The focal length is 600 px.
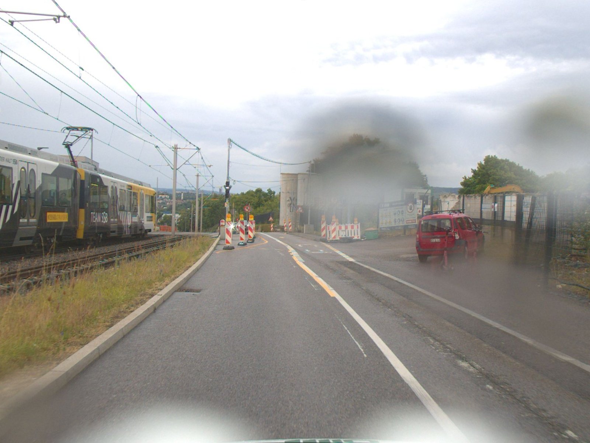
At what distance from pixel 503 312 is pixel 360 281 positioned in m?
5.54

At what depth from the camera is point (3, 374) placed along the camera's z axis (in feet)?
17.6

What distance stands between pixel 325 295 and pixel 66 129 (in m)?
21.8

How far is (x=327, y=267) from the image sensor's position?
1949 cm

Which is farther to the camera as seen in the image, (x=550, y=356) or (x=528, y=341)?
(x=528, y=341)

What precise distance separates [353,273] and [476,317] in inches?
312

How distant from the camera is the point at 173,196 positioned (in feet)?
167

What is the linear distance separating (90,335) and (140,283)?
15.9 ft

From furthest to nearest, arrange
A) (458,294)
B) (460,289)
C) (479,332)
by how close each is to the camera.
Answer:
1. (460,289)
2. (458,294)
3. (479,332)

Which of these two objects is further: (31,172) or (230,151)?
(230,151)

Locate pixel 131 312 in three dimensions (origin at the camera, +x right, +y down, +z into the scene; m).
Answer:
(-2.50, 1.33, 9.14)

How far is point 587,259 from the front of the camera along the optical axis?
18358 millimetres

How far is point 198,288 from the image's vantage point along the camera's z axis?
13.4 metres

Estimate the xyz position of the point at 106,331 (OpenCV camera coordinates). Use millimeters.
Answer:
(-2449, 1354, 7757)

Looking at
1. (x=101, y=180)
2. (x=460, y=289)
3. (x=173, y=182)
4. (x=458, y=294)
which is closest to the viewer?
(x=458, y=294)

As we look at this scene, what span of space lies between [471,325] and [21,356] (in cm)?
620

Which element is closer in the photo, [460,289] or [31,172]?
[460,289]

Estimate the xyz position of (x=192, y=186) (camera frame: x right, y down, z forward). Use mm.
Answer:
(-13527, -4392, 78542)

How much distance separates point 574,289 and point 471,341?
6.71m

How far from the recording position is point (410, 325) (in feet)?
29.6

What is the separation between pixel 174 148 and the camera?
165ft

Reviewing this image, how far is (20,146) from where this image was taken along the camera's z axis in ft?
68.4

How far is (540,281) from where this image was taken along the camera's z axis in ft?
45.9
